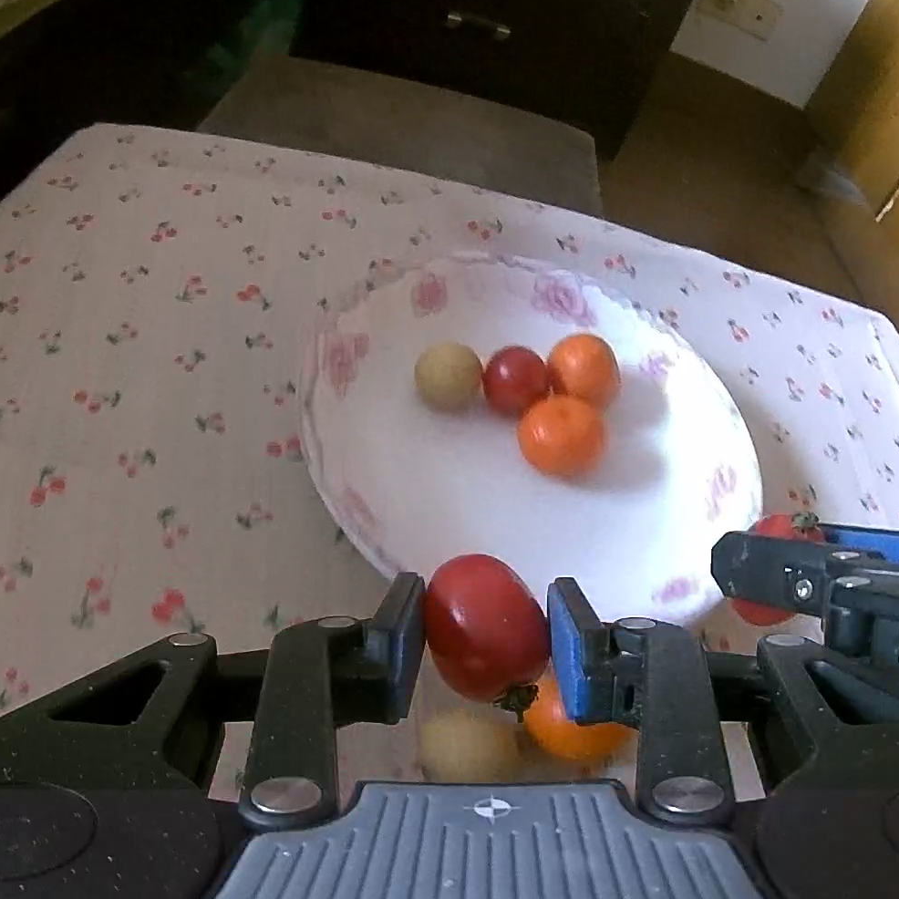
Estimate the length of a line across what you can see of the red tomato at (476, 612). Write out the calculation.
Real span: about 3.2 cm
Opposite edges: (451, 559), (513, 688)
Apparent span = sqrt((513 - 451)^2 + (688 - 559)^2) = 143 px
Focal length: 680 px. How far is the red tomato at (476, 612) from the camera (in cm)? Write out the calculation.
Distance from the camera = focal length * real span / apparent span = 680 * 3.2 / 143 = 15.2 cm
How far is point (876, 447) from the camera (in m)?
0.35
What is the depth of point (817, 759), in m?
0.06
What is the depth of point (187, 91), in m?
0.58
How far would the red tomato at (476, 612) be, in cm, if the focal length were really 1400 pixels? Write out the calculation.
Distance from the camera = focal length * real span / apparent span = 1400 * 3.2 / 143 = 31.3 cm
